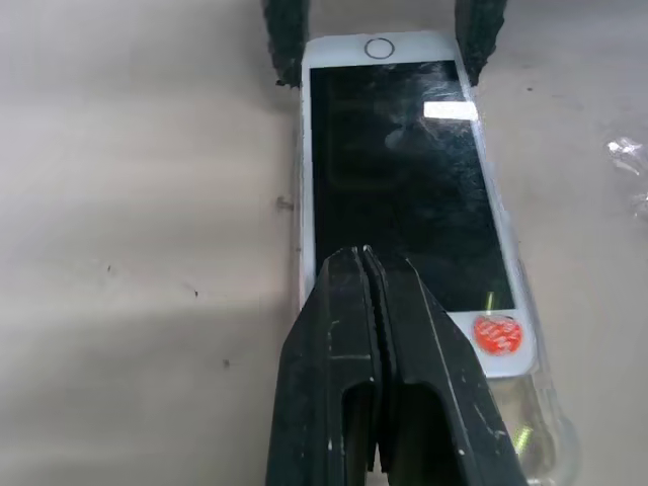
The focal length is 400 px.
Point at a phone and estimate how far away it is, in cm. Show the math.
Pixel: (397, 177)
Endpoints: (298, 206), (501, 204)
Size in the image = √((501 − 298)² + (206 − 204)²) = 203 px
True size ≈ 5.6 cm
Depth = focal length × true size ÷ size in the image = 400 × 5.6 ÷ 203 = 11.0 cm
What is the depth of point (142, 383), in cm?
10.1
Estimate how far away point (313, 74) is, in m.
0.13
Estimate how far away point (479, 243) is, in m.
0.10
